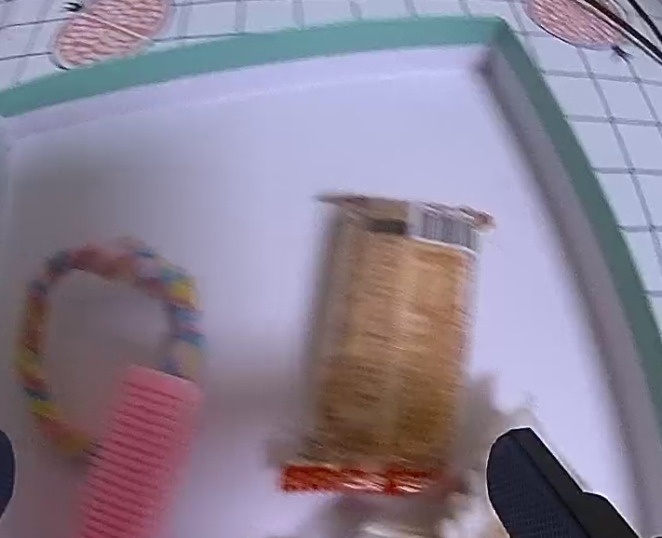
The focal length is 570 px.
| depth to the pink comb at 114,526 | 13 cm |
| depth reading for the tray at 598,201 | 19 cm |
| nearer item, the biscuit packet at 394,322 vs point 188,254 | The biscuit packet at 394,322 |
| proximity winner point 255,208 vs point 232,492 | Point 232,492 |
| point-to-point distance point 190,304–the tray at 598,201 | 15 cm |
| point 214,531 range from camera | 16 cm |
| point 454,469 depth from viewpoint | 15 cm |
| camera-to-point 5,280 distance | 20 cm |
